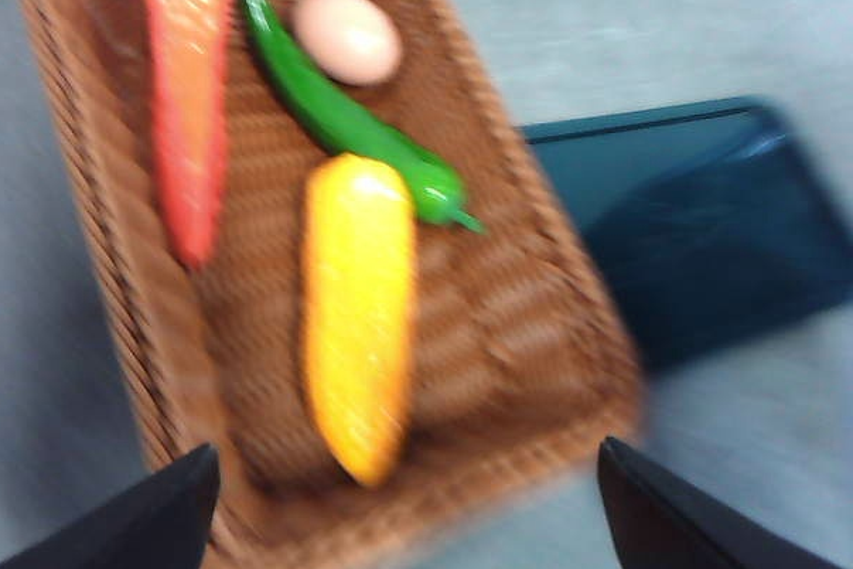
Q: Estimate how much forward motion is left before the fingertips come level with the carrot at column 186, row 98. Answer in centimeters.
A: about 18.8cm
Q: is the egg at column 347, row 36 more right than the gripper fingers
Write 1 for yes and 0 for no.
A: 0
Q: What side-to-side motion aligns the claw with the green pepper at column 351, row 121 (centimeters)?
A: left 3.1cm
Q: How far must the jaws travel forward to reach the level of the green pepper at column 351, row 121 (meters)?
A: about 0.230m
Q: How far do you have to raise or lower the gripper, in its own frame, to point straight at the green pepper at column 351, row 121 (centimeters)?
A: up 4.4cm
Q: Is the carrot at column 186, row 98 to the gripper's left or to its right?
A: left
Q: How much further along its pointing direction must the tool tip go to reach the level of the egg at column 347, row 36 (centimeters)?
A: about 25.5cm
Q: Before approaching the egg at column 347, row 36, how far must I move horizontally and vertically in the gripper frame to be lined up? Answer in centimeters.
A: left 3.4cm, up 8.4cm
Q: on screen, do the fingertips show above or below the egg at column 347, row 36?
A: below
